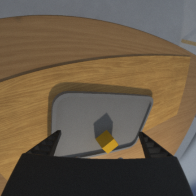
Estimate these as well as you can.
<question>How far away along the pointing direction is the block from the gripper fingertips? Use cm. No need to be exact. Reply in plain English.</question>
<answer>9 centimetres ahead.</answer>
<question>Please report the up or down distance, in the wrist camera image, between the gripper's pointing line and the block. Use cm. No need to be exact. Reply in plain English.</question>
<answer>10 centimetres down in the wrist view.</answer>
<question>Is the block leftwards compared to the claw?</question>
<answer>No.</answer>
